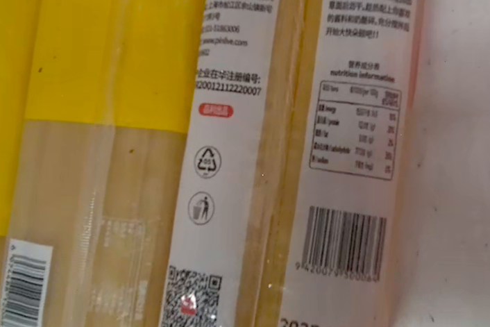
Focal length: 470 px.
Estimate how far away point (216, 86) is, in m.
0.171
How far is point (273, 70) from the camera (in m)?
0.168
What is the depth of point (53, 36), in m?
0.197
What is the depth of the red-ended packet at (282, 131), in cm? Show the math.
Physical span ~ 7.6 cm
Edge pixels: (191, 122), (404, 144)
Span in the image = sqrt((404 - 191)**2 + (144 - 122)**2) = 214 px
Depth = focal length * physical span / span in the image = 470 * 7.6 / 214 = 16.7 cm
